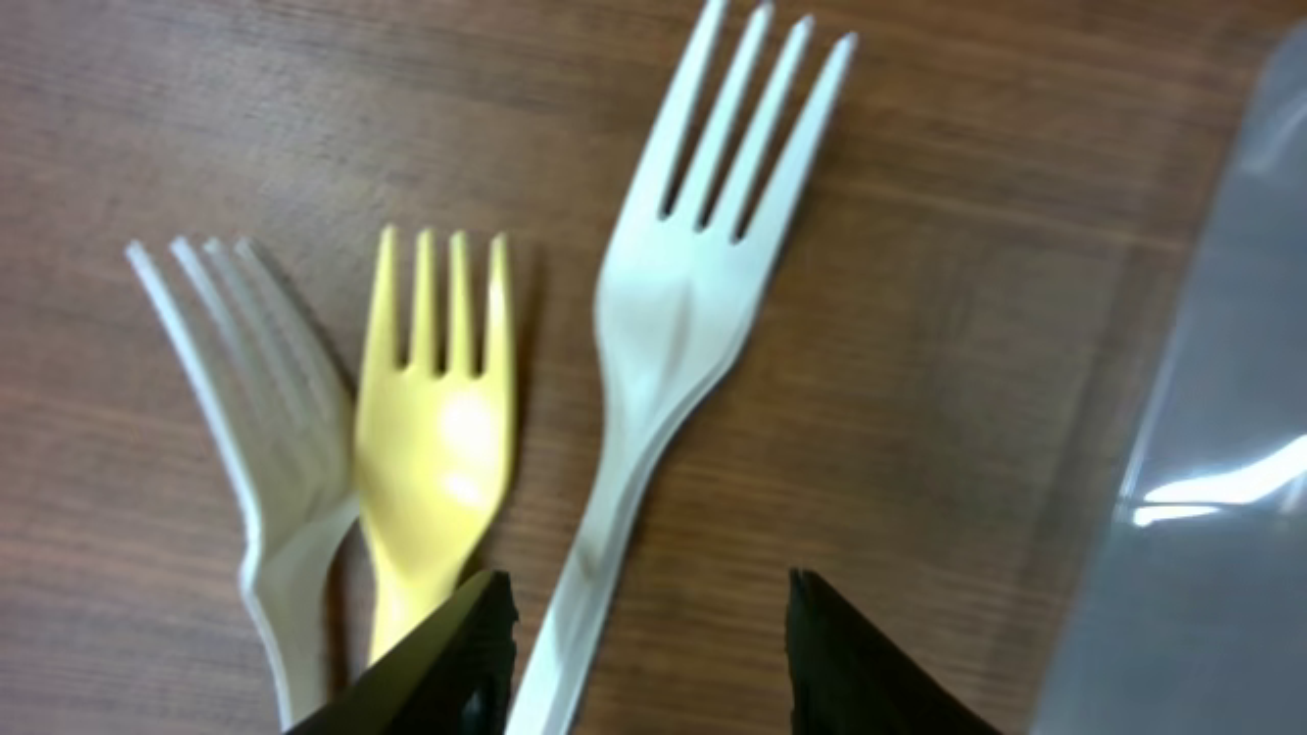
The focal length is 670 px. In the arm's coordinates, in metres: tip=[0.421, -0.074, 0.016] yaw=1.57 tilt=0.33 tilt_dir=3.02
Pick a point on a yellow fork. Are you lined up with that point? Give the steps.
Yellow fork: pixel (433, 419)
Where the gripper would land: (642, 536)
Gap right in the picture ~ -0.035 m
Gap up in the picture ~ 0.023 m
Picture right, in the arm's axes = (cos(yaw), sin(yaw)) = (cos(1.57), sin(1.57)) = (0.001, 1.000)
Picture up, in the arm's axes = (-sin(yaw), cos(yaw)) = (-1.000, 0.001)
Move = gap right * picture right + gap up * picture up = -0.035 * (0.001, 1.000) + 0.023 * (-1.000, 0.001) = (-0.023, -0.035) m
Target = tip + move = (0.421, -0.074) + (-0.023, -0.035) = (0.398, -0.109) m
Length of the move = sqrt((-0.023)**2 + (-0.035)**2) = 0.042 m
Lined up (within 0.02 m)? 0.042 >= 0.02, so no
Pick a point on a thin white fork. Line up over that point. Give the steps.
Thin white fork: pixel (266, 380)
Where the gripper would land: (642, 536)
Gap right in the picture ~ -0.063 m
Gap up in the picture ~ 0.029 m
Picture right, in the arm's axes = (cos(yaw), sin(yaw)) = (cos(1.57), sin(1.57)) = (0.001, 1.000)
Picture up, in the arm's axes = (-sin(yaw), cos(yaw)) = (-1.000, 0.001)
Move = gap right * picture right + gap up * picture up = -0.063 * (0.001, 1.000) + 0.029 * (-1.000, 0.001) = (-0.029, -0.063) m
Target = tip + move = (0.421, -0.074) + (-0.029, -0.063) = (0.392, -0.137) m
Length of the move = sqrt((-0.029)**2 + (-0.063)**2) = 0.069 m
Lined up to begin with (within 0.02 m)? 0.069 >= 0.02, so no
